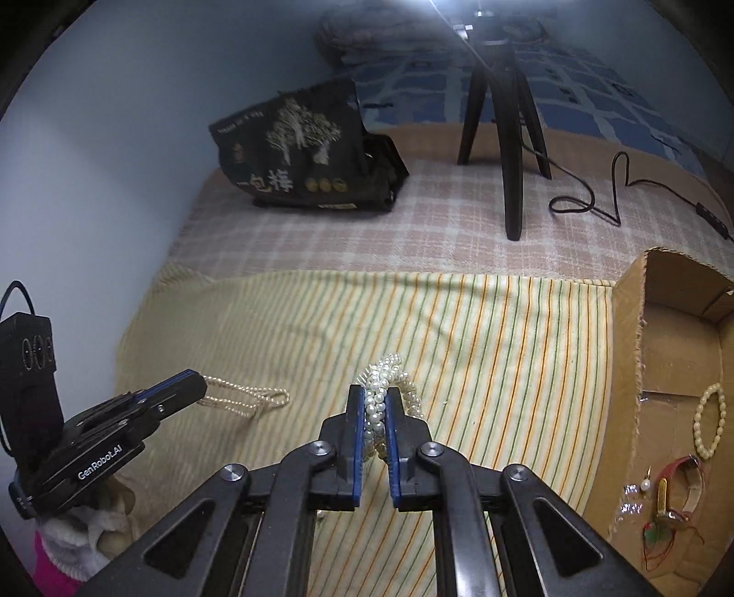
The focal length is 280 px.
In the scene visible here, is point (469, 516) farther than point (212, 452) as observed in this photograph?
No

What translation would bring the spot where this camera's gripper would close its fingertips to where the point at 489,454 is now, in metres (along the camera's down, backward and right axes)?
(0.056, -0.036, 0.081)

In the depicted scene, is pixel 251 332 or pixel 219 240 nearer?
pixel 251 332

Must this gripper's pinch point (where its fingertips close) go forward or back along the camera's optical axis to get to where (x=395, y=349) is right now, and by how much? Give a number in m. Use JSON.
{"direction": "forward", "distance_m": 0.089}

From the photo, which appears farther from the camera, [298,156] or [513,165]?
[298,156]

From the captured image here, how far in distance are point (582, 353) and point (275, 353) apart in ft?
0.862

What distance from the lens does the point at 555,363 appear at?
173 mm

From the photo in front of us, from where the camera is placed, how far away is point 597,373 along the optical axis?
0.157m

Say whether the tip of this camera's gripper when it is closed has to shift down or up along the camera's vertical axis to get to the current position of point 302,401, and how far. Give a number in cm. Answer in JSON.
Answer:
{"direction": "down", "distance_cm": 3.2}

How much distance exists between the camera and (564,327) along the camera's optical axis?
0.591 feet

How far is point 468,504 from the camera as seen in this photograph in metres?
0.052

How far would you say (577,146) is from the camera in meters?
0.247

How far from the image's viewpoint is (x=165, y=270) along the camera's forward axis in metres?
0.381

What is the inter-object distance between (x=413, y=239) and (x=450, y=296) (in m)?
0.074

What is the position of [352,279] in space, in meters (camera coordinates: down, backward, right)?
(-0.036, -0.256, -0.015)

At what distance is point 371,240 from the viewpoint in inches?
10.80

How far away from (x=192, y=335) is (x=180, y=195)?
330 millimetres

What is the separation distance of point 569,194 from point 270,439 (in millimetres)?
384

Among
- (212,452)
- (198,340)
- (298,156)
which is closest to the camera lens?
(212,452)

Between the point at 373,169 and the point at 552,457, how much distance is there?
0.930 ft

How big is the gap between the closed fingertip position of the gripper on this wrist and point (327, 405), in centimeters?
10.1

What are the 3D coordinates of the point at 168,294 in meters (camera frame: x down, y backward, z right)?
(-0.039, -0.357, -0.312)

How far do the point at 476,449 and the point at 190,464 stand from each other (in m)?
0.287

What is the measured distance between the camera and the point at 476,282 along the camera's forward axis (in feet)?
0.698

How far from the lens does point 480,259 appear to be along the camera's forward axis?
0.229 meters

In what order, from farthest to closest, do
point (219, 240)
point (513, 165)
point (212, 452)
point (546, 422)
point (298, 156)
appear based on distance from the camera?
point (219, 240) > point (298, 156) > point (212, 452) > point (513, 165) > point (546, 422)

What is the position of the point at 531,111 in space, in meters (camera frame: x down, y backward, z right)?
(-0.193, -0.176, 0.150)
